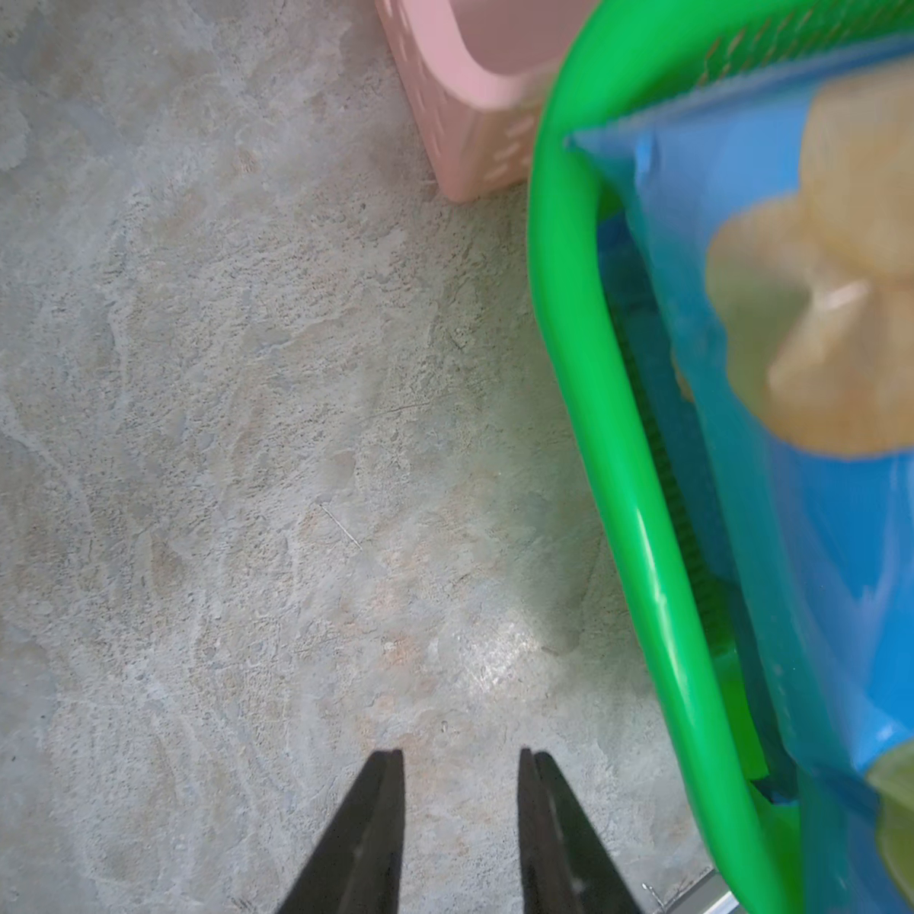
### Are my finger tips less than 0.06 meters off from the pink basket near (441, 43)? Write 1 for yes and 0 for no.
0

